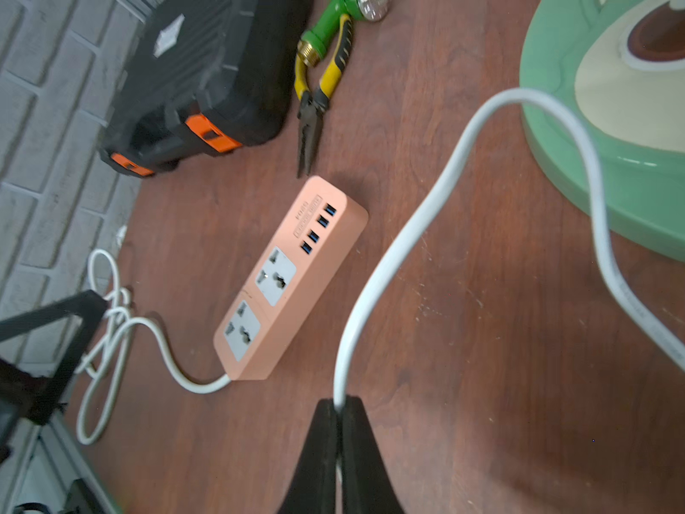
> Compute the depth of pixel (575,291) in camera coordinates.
That's 14.2 centimeters.
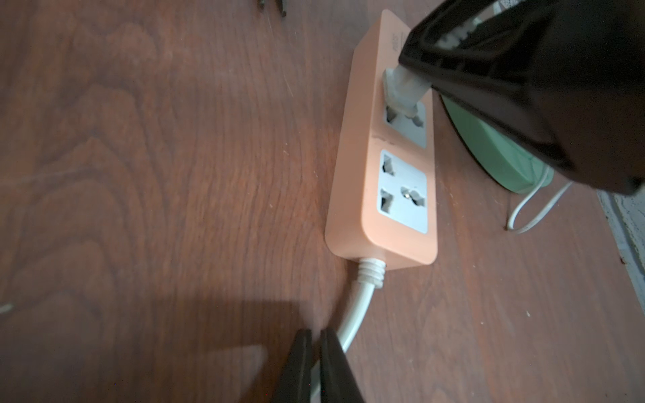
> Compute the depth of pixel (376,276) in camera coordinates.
That's 10.4 centimeters.
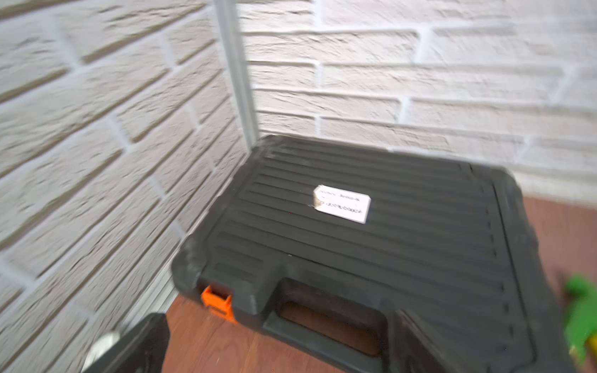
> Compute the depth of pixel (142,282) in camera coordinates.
That's 35.1 centimeters.
